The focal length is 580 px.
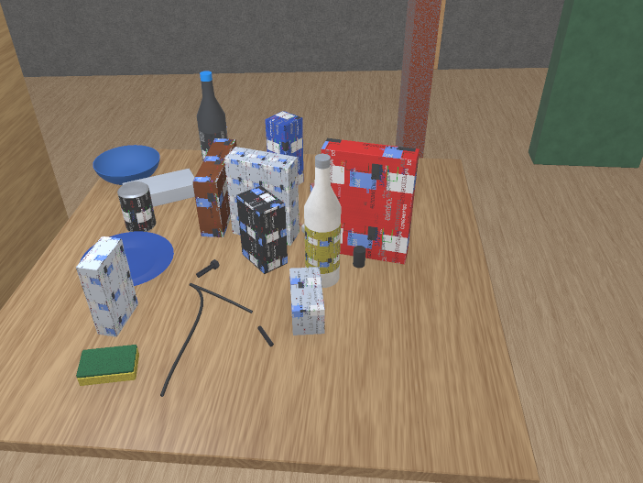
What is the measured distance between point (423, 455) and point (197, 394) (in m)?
0.406

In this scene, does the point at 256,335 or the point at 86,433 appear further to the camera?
the point at 256,335

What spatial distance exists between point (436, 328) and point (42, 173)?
4.406 feet

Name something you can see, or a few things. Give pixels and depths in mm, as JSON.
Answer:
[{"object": "bowl", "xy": [126, 163], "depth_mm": 1683}, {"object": "box", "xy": [108, 286], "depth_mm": 1089}, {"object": "sponge", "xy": [108, 365], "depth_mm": 1051}]

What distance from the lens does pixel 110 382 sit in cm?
105.1

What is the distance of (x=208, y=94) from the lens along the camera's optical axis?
149.2 cm

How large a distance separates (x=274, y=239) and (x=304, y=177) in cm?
42.3

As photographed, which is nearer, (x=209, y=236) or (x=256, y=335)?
(x=256, y=335)

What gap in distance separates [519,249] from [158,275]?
159.9 centimetres

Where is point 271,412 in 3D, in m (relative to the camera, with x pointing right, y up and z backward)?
(-0.087, -0.298, -1.002)

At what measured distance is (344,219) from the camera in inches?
51.13

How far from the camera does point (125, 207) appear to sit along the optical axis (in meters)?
1.380

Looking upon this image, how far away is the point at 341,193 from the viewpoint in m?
1.261

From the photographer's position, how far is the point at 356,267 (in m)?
1.319

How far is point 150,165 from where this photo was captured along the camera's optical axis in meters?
1.669

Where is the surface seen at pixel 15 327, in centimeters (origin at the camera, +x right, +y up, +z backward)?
(-62.2, -17.5, -116.6)

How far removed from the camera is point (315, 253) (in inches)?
47.68

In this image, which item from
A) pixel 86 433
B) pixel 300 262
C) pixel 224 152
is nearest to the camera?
pixel 86 433
